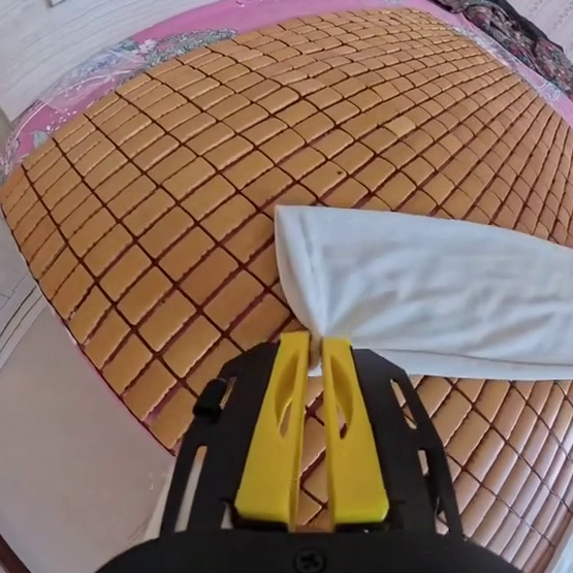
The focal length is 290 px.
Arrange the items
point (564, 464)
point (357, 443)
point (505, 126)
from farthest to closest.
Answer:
1. point (505, 126)
2. point (564, 464)
3. point (357, 443)

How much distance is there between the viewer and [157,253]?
0.643 feet

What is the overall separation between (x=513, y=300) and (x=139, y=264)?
11.68 inches

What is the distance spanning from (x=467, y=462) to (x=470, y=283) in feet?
0.460

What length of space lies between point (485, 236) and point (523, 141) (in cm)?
23.9

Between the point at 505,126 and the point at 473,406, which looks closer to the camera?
the point at 473,406

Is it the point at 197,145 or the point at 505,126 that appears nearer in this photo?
the point at 197,145

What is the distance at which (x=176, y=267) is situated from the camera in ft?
0.635

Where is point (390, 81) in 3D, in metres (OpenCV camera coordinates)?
(0.116, -0.254, 0.293)

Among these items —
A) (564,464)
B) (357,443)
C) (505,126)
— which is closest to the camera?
(357,443)

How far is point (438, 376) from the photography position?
18.3cm

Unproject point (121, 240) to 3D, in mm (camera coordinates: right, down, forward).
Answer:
(-122, -37, 198)

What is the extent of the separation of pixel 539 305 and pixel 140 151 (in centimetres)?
37.5

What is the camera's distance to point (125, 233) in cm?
19.9

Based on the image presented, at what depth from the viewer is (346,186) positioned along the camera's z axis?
0.741ft

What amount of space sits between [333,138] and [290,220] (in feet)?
0.336

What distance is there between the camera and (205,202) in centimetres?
21.1

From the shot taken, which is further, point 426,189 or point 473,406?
point 426,189

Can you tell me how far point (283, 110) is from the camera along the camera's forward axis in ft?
0.828

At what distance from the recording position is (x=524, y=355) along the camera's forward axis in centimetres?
18.2

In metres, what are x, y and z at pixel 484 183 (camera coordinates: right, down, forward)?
(0.200, -0.116, 0.250)

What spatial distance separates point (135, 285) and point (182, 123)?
0.156m

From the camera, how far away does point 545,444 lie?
0.163 m
